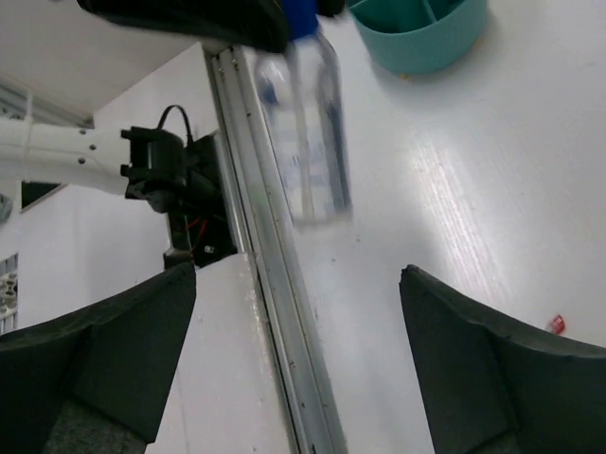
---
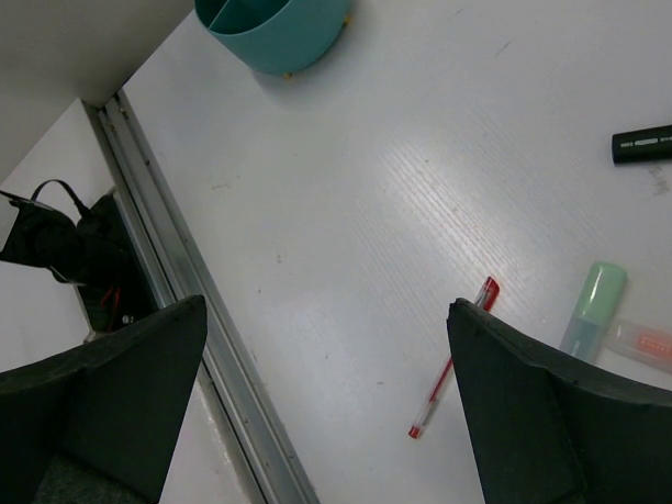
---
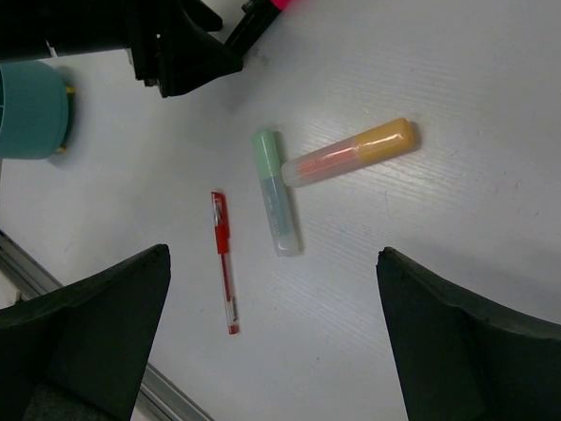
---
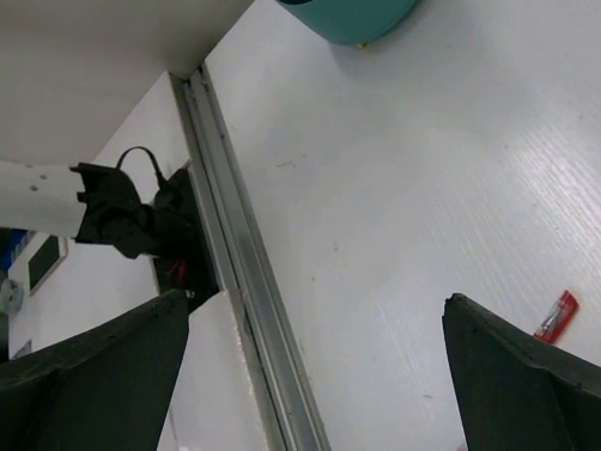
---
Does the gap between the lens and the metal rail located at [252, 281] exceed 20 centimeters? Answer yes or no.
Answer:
yes
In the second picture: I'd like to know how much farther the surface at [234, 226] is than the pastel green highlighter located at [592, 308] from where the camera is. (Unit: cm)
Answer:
about 18.0 centimeters
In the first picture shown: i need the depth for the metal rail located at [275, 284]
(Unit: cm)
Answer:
about 47.9 centimeters
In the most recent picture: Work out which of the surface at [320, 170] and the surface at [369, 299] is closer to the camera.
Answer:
the surface at [369, 299]
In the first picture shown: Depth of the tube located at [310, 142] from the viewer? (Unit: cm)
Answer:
about 14.5 centimeters
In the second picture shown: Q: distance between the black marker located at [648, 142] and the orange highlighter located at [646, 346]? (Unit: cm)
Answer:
about 15.1 centimeters
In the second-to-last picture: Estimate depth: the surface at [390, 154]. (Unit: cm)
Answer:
about 28.4 centimeters
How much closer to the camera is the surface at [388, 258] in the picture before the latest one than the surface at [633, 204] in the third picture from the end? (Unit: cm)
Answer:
19.1 centimeters
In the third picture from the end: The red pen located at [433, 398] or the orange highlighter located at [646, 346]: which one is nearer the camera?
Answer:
the orange highlighter
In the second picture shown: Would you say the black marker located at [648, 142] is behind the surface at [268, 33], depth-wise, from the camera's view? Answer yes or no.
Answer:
no
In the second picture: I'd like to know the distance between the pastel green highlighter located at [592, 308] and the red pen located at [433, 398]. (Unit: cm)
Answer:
about 14.3 centimeters
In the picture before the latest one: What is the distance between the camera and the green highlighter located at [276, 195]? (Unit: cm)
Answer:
about 34.1 centimeters
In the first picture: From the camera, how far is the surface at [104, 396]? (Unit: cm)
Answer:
about 8.5 centimeters
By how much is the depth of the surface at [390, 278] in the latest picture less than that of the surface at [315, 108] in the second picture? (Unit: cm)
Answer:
6.2 centimeters
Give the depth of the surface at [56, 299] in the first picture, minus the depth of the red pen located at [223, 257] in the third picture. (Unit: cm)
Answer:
25.5 centimeters
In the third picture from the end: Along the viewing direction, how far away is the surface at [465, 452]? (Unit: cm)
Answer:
about 34.3 centimeters
